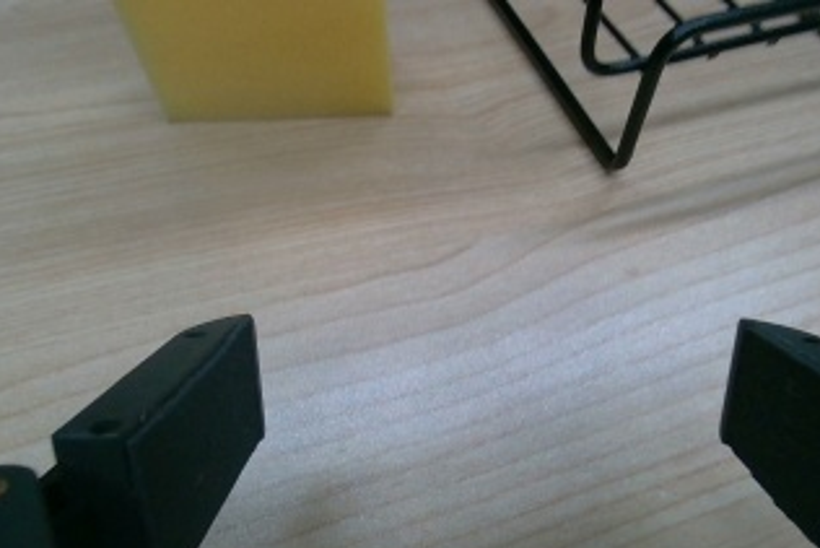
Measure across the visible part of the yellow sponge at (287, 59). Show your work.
True size ≈ 6.7 cm
Edge pixels: (141, 59), (387, 59)
Size in pixels = 387 - 141 = 246 px
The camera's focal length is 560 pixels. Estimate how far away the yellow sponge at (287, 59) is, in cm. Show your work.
Depth = focal length * true size / size in pixels = 560 * 6.7 / 246 = 15.3 cm
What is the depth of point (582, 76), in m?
0.184
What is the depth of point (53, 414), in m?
0.120
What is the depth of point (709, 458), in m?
0.118
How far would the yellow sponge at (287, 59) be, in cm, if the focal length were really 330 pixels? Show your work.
Depth = focal length * true size / size in pixels = 330 * 6.7 / 246 = 9.0 cm
